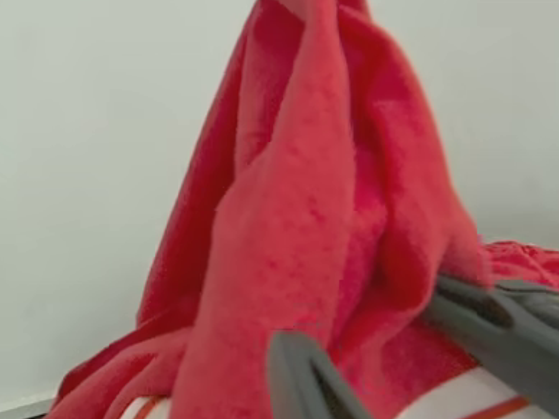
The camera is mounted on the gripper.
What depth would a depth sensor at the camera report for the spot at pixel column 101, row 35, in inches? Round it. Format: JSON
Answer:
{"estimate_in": 26}
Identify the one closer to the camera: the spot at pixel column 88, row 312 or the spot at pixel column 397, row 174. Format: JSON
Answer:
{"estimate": "spot at pixel column 397, row 174"}
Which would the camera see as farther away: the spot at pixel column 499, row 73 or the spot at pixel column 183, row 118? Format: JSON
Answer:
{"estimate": "spot at pixel column 499, row 73"}
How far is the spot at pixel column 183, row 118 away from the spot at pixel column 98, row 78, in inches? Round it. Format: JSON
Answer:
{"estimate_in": 5}
